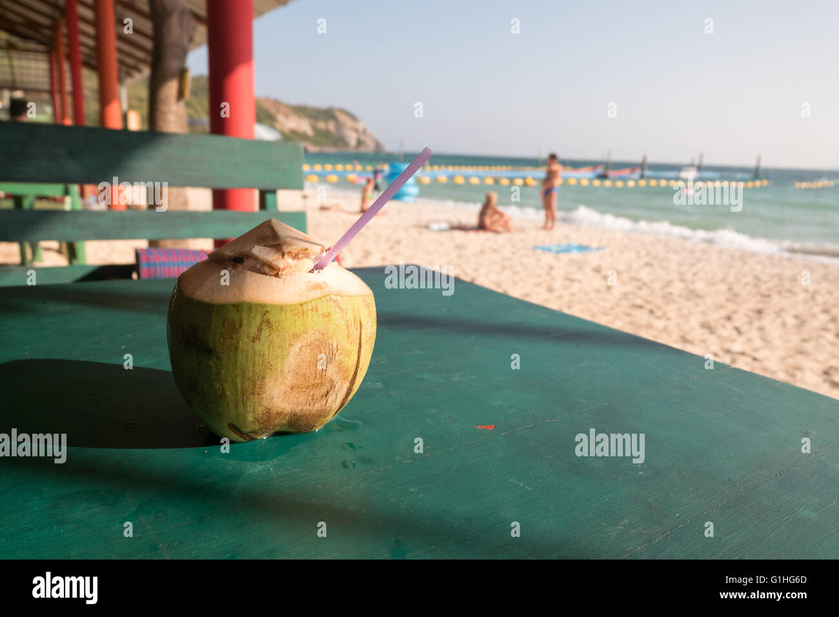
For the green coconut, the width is 0.164 metres.
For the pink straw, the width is 0.007 metres.
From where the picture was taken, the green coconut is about 0.545 metres away.
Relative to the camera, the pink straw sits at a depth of 0.536 metres.
